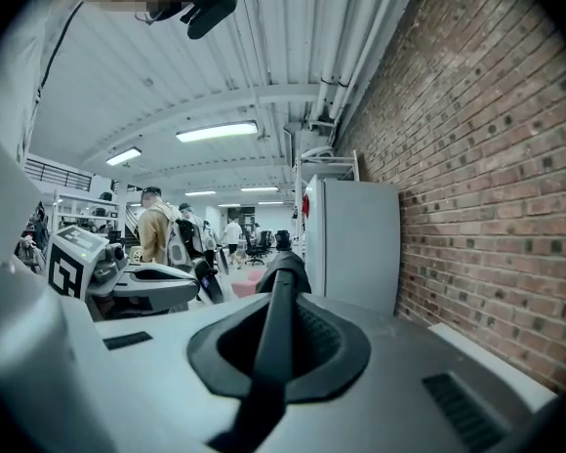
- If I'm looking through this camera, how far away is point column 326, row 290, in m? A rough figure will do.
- 0.79 meters
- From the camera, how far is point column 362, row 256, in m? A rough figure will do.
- 0.78 meters
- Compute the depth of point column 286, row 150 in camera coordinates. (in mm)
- 2397 millimeters
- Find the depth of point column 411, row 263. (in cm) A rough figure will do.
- 73 centimeters
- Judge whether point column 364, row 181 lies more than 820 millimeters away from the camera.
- yes
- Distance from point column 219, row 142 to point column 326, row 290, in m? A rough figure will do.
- 2.94 meters
